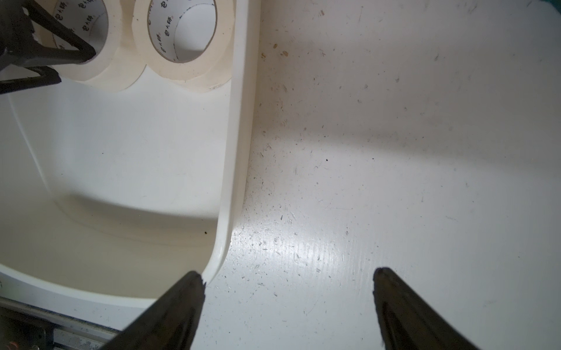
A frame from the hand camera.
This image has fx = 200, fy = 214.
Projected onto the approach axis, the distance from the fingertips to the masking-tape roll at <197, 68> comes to 16.4 cm.
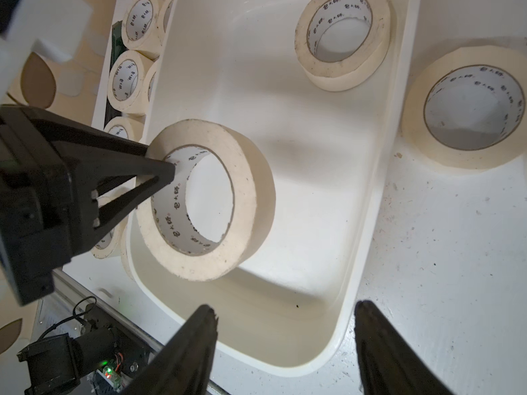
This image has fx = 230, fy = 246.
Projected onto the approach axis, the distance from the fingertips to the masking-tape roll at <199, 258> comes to 7.7 cm.
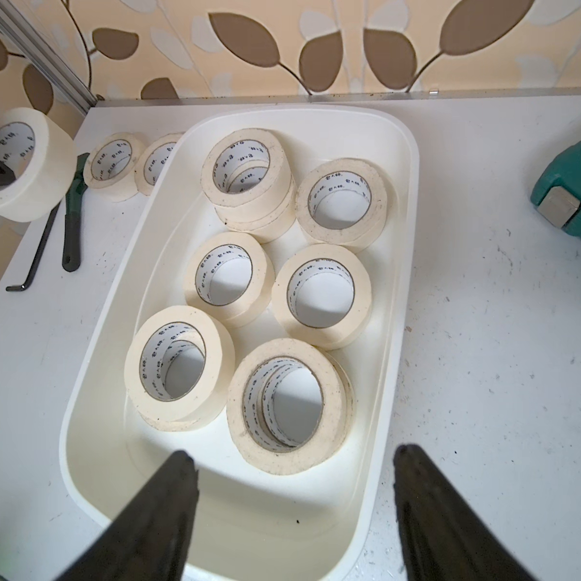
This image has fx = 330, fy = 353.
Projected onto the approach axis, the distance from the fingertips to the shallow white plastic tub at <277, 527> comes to 13.7 cm.
